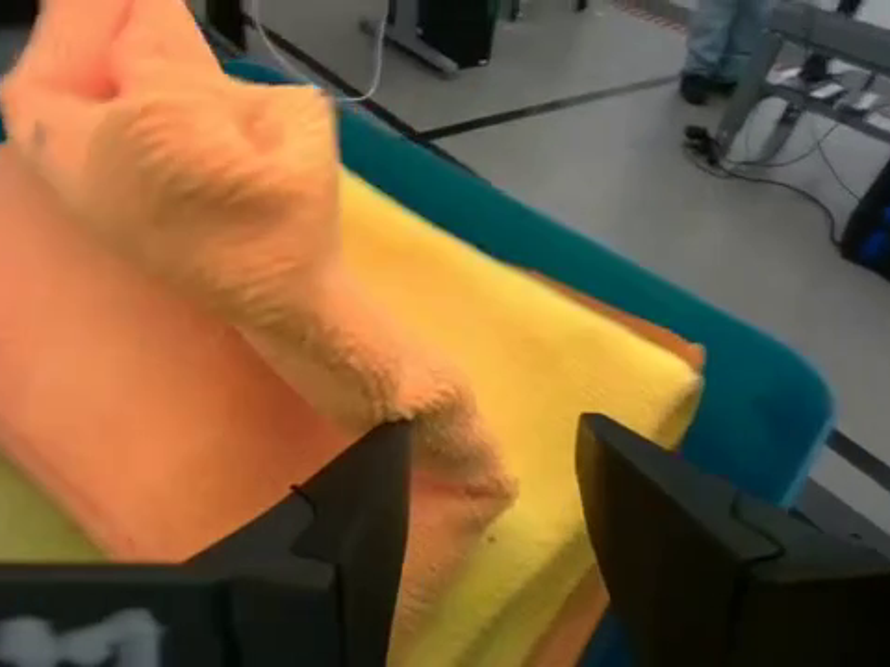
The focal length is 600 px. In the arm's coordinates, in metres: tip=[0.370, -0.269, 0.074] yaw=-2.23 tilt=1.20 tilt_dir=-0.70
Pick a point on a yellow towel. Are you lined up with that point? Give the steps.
Yellow towel: pixel (544, 378)
Going straight down, the gripper lands at: (478, 501)
Error right in the image ≈ 0.018 m
Error up in the image ≈ 0.037 m
Image right, in the arm's axes = (cos(yaw), sin(yaw)) = (cos(-2.23), sin(-2.23)) = (-0.612, -0.790)
Image up, in the arm's axes = (-sin(yaw), cos(yaw)) = (0.790, -0.612)
Move = error right · image right + error up · image up = 0.018 · (-0.612, -0.790) + 0.037 · (0.790, -0.612) = (0.018, -0.037) m
New position = tip + move = (0.370, -0.269) + (0.018, -0.037) = (0.388, -0.306) m
Length of the move = √(0.018² + (-0.037)²) = 0.041 m
Lined up (within 0.02 m)? 0.041 ≥ 0.02, so no
